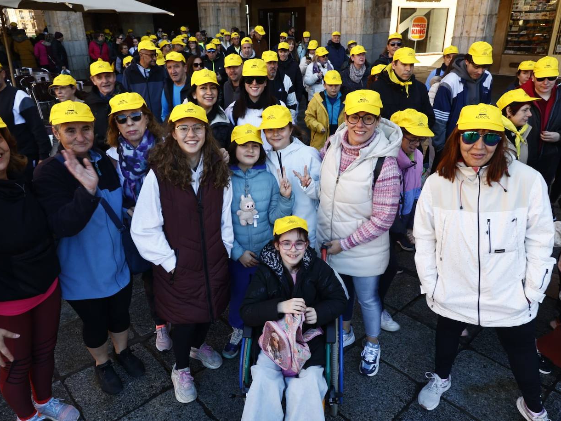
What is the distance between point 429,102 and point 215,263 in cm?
370

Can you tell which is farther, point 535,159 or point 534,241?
point 535,159

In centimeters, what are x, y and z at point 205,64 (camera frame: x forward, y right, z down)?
(851, -160, -310)

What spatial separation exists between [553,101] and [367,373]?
3627 mm

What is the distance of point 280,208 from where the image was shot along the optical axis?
2.98 metres

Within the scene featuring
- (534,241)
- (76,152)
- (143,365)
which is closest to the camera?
(534,241)

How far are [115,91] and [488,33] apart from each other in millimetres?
12154

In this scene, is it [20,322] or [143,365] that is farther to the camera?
[143,365]

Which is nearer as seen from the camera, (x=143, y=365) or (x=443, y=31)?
(x=143, y=365)

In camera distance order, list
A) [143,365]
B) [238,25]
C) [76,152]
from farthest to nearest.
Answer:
[238,25] > [143,365] > [76,152]

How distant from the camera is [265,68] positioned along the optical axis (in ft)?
14.9

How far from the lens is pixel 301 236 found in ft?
8.51

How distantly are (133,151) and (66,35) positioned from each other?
1704cm

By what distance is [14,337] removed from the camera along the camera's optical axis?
89.0 inches

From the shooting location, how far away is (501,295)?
7.56 feet

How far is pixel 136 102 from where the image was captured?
119 inches

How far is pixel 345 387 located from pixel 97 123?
3.74m

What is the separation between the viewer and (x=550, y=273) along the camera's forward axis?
228cm

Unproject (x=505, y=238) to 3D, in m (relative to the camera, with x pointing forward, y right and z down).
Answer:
(2.23, 1.27, 0.16)

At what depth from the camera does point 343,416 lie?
2727 millimetres

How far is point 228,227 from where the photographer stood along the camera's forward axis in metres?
2.79

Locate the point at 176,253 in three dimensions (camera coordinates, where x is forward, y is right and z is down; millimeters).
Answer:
(2654, -686, 287)

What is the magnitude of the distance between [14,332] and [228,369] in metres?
1.51
